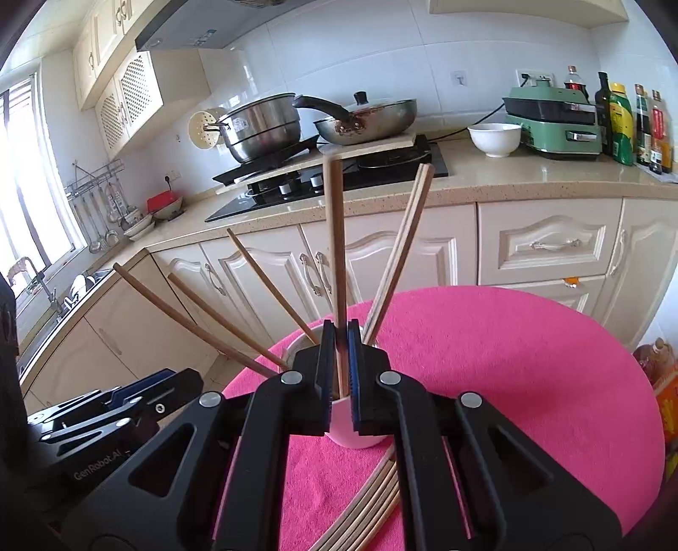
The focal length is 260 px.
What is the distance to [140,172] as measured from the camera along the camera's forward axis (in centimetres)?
124.5

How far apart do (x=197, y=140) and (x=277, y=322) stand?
1.031 meters

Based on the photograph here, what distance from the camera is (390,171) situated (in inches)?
24.44

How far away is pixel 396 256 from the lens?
16.7cm

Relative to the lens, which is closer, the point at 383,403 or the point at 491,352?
the point at 383,403

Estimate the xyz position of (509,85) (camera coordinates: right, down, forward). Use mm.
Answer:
(628, -654, 649)

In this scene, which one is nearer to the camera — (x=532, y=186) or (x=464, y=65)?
(x=532, y=186)

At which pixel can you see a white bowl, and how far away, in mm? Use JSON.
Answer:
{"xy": [495, 138], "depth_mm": 498}

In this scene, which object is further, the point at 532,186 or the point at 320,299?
the point at 320,299

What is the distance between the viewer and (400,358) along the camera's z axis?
28.3 cm

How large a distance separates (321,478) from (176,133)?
166.4 cm

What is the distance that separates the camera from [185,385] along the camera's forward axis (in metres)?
0.116

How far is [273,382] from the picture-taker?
73 mm

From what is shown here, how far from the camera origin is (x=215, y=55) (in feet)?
2.822

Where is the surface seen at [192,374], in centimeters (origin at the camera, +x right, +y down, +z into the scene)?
(-8.5, 6.5, 12.3)

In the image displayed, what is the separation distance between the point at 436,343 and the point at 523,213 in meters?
0.352

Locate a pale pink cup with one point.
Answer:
(348, 430)

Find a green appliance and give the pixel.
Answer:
(555, 123)

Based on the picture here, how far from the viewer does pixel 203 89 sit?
0.944 metres
